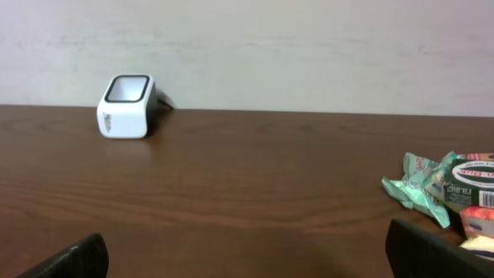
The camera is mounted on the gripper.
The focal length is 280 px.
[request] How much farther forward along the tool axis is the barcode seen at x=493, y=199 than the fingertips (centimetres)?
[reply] 15.7 centimetres.
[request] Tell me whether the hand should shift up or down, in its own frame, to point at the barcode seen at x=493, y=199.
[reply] Down.
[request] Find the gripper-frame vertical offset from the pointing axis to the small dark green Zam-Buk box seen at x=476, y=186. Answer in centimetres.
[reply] Down: 8.0 centimetres.
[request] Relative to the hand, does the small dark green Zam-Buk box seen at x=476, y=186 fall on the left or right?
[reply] Right.
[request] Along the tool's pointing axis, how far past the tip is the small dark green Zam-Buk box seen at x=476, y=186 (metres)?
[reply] 0.173 metres.
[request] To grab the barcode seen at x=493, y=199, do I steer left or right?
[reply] Right.
